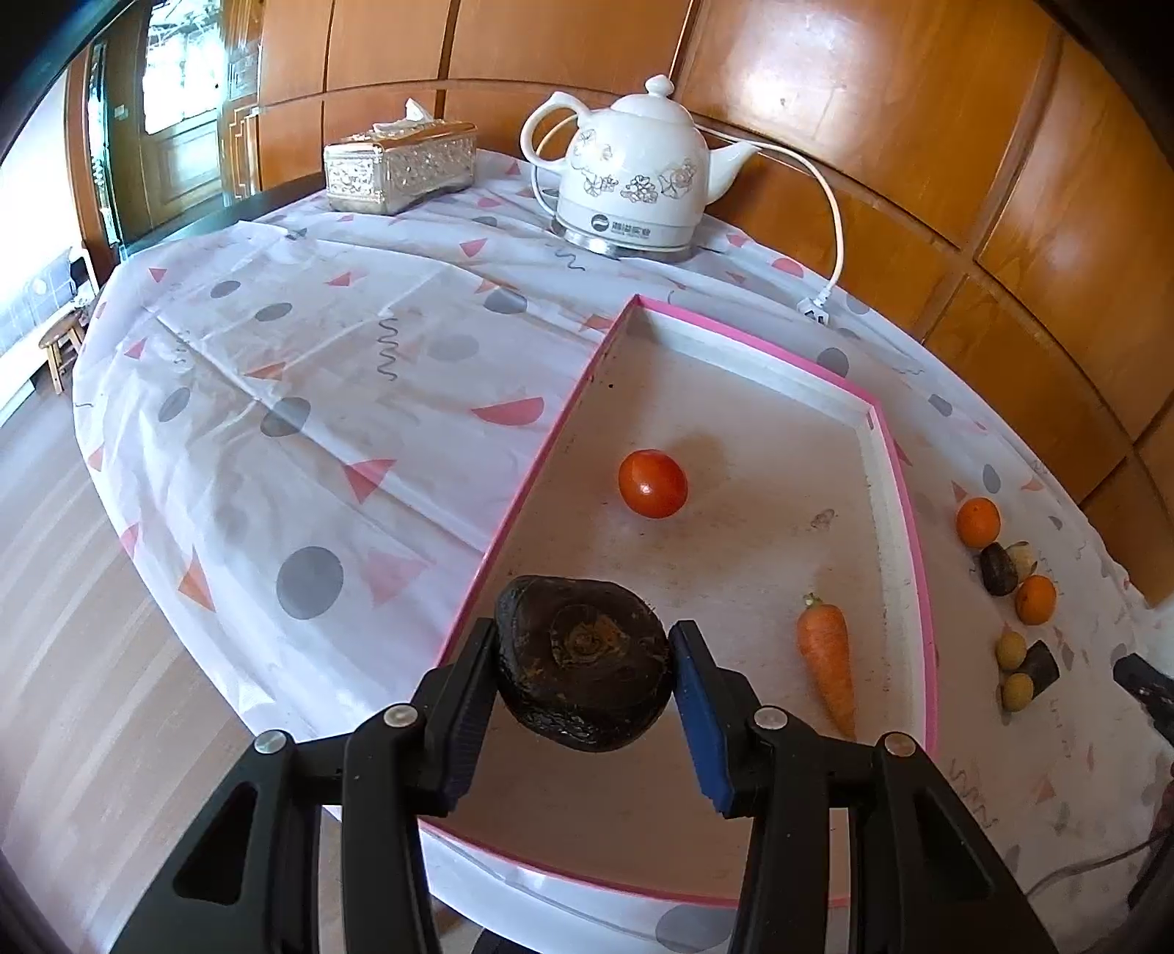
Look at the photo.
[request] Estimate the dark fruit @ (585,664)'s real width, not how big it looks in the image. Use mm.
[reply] I'd put it at 41 millimetres.
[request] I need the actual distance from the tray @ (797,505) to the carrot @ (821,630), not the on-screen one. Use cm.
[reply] The distance is about 8 centimetres.
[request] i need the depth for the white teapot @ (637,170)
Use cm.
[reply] The white teapot @ (637,170) sits about 32 centimetres away.
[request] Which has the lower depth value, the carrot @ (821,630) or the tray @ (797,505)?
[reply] The carrot, by the look of it.
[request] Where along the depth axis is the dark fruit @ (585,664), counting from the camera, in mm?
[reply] I'd estimate 98 millimetres.
